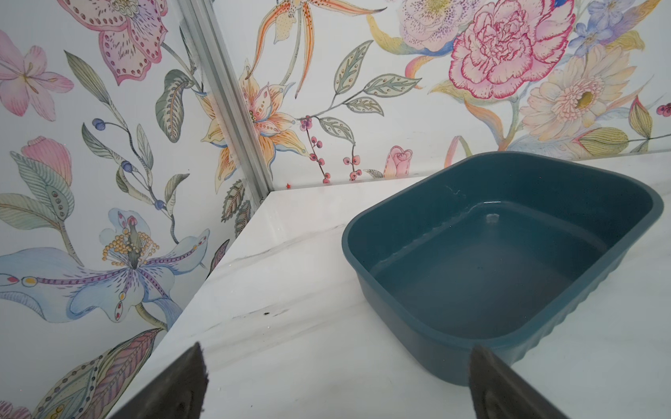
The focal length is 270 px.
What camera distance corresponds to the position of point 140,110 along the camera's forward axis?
0.338 metres

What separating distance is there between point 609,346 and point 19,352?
0.462 metres

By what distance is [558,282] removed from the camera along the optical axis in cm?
23.7

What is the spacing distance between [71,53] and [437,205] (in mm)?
416

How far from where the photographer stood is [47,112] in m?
0.252

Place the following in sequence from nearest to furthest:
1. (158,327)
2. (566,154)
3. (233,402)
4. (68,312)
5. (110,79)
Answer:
1. (233,402)
2. (68,312)
3. (110,79)
4. (158,327)
5. (566,154)

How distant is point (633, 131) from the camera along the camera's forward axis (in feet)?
1.322

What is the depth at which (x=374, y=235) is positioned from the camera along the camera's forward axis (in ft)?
0.922

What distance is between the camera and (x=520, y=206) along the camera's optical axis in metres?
0.319

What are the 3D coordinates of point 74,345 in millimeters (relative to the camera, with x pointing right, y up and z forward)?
(-251, -123, 260)

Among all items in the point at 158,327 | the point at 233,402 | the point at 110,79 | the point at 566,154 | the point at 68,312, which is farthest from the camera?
the point at 566,154

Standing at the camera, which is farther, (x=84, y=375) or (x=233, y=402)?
(x=84, y=375)

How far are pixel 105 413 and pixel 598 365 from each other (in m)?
0.441

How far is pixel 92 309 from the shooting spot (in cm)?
27.7

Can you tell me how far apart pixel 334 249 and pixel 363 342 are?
12.7 centimetres

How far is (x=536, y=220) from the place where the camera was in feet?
0.995

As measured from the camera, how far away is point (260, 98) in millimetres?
487

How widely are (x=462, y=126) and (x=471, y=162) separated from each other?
0.156 metres

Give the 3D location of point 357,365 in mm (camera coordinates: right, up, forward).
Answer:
(18, -118, 216)

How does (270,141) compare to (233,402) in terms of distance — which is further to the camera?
(270,141)

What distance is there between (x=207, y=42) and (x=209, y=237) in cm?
28.9

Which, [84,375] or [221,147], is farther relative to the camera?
[221,147]

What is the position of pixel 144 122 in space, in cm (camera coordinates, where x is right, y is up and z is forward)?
(-24.2, 10.3, 34.1)
